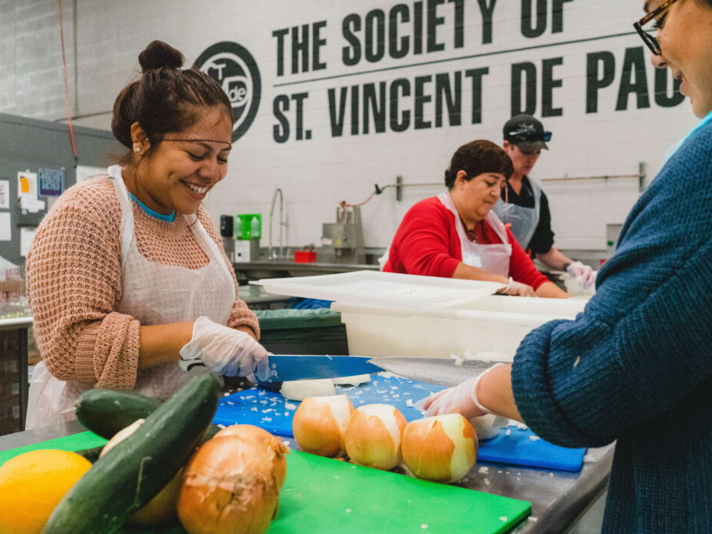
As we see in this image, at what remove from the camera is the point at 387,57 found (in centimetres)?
564

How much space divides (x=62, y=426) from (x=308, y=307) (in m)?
2.42

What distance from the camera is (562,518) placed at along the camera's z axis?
0.92 m

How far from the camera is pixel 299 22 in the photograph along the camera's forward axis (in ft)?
19.9

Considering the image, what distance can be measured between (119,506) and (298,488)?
1.11 ft

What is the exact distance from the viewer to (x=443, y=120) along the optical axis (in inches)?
214

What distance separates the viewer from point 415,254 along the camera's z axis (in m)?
2.84

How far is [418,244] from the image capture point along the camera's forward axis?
112 inches

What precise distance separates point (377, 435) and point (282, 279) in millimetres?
1123

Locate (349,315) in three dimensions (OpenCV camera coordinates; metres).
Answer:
(-0.02, 0.15, 1.94)

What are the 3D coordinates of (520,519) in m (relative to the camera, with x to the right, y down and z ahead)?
(0.22, 0.35, 0.87)

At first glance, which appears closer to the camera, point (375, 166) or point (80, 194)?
point (80, 194)

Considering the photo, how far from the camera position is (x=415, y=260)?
2.83 metres

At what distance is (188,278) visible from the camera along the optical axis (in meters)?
1.65

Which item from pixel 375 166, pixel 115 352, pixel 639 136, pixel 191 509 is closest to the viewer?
pixel 191 509

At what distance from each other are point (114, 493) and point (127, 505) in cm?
3

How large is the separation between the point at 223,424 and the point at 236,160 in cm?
551

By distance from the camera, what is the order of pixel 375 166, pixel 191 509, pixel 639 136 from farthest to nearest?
pixel 375 166, pixel 639 136, pixel 191 509

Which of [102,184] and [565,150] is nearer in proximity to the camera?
[102,184]

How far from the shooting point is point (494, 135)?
17.1 ft

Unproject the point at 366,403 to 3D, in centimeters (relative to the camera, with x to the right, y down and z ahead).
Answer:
(2, 31, 146)

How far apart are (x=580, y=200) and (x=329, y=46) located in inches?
106
